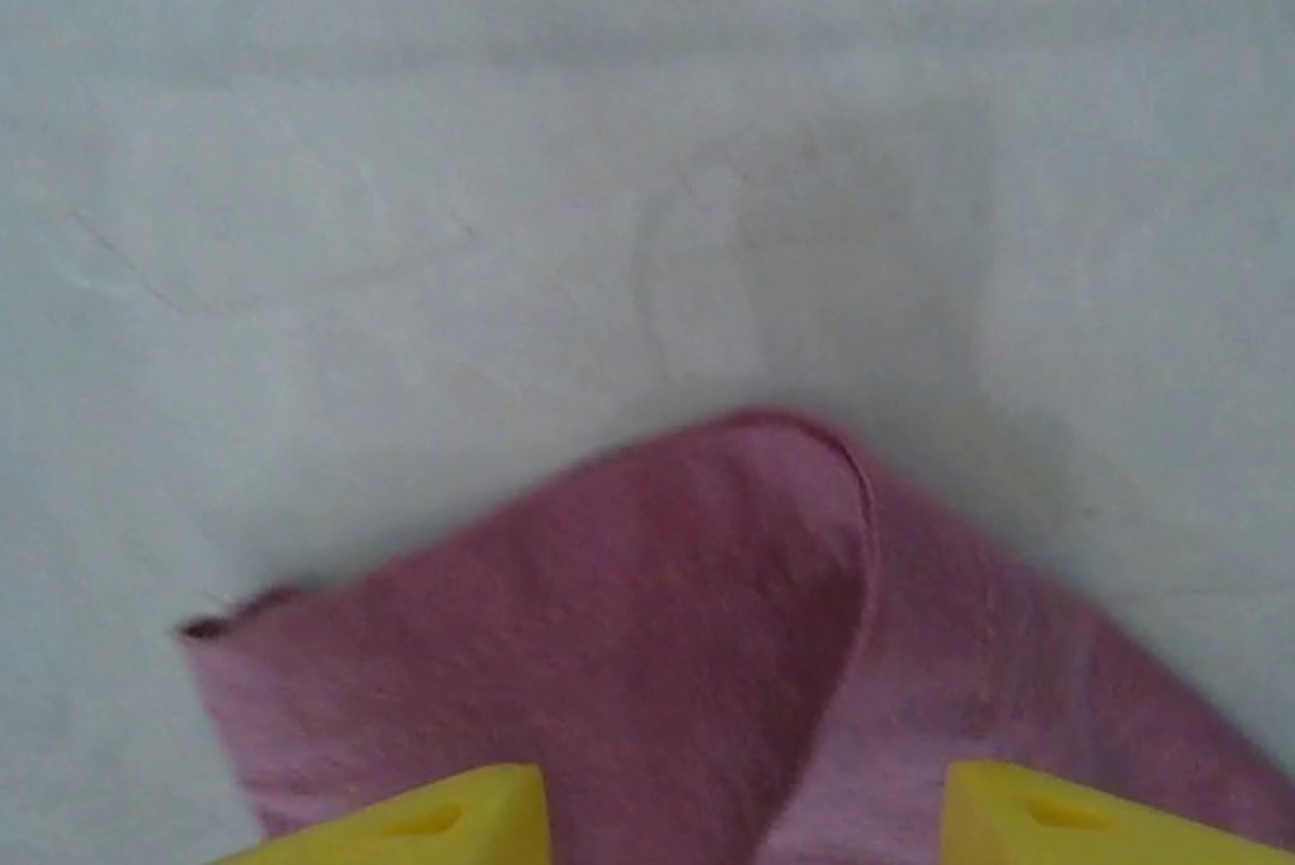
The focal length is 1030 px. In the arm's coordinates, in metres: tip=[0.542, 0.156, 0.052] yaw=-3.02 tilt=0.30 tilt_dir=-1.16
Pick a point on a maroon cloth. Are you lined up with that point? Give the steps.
Maroon cloth: pixel (745, 641)
Where the gripper would land: (760, 687)
Offset right in the picture ≈ -0.002 m
Offset up in the picture ≈ 0.005 m
Picture right, in the arm's axes = (cos(yaw), sin(yaw)) = (cos(-3.02), sin(-3.02)) = (-0.993, -0.121)
Picture up, in the arm's axes = (-sin(yaw), cos(yaw)) = (0.121, -0.993)
Move = offset right · picture right + offset up · picture up = -0.002 · (-0.993, -0.121) + 0.005 · (0.121, -0.993) = (0.003, -0.005) m
Goal = tip + move = (0.542, 0.156) + (0.003, -0.005) = (0.545, 0.151) m
Length of the move = √(0.003² + (-0.005)²) = 0.006 m
Lined up (within 0.02 m)? 0.006 < 0.02, so yes
